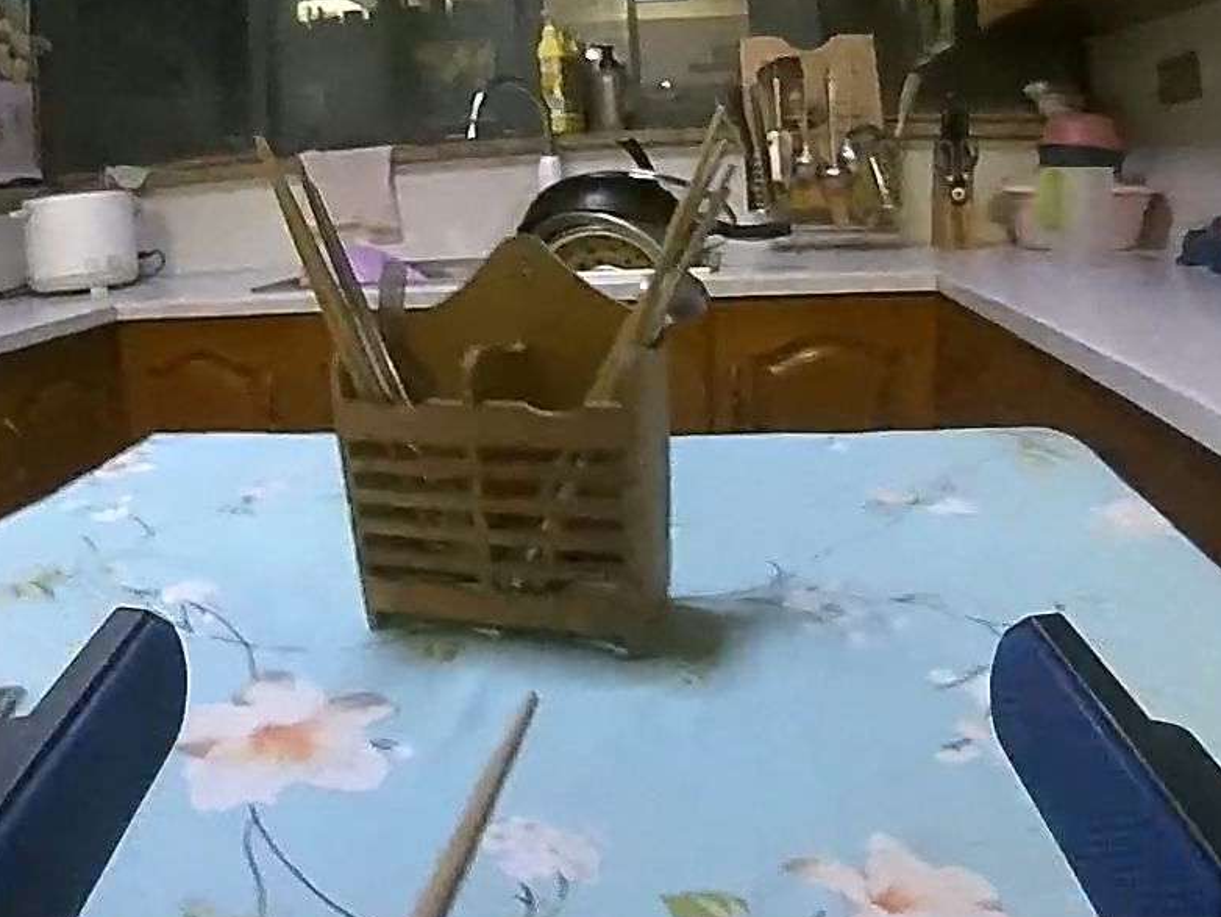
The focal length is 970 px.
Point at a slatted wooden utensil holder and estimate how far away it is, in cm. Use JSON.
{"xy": [508, 508], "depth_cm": 42.1}
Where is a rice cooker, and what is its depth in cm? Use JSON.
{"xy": [83, 241], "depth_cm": 179.4}
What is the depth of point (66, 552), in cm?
54.0
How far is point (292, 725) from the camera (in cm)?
35.7
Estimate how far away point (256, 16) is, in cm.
219.7
